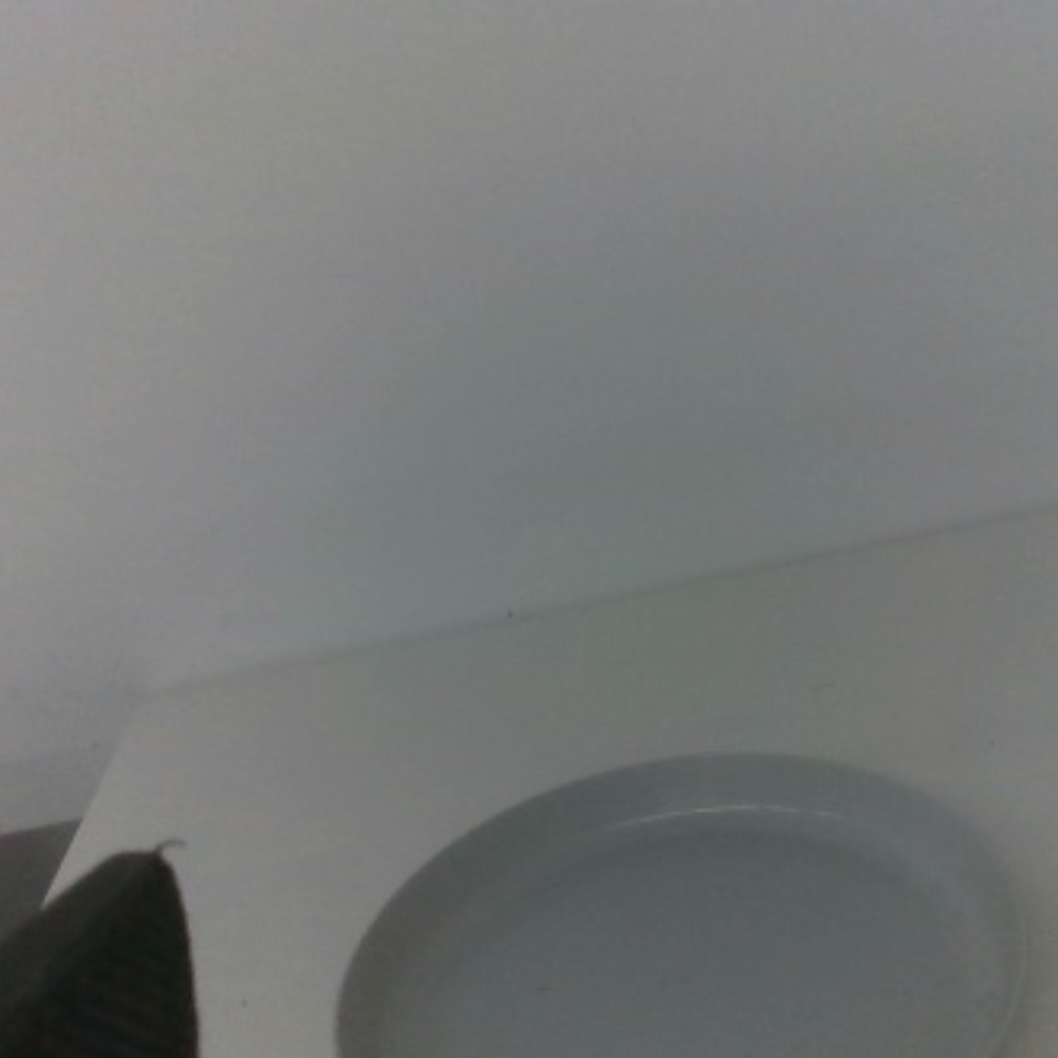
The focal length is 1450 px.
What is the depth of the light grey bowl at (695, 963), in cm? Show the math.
True size ≈ 18.9 cm
Edge pixels: (356, 952), (1021, 952)
Size in the image = 1021 - 356 = 665 px
Depth = focal length * true size / size in the image = 1450 * 18.9 / 665 = 41.2 cm
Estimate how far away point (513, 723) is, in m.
0.57
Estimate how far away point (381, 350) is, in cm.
60.5
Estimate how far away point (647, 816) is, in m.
0.48
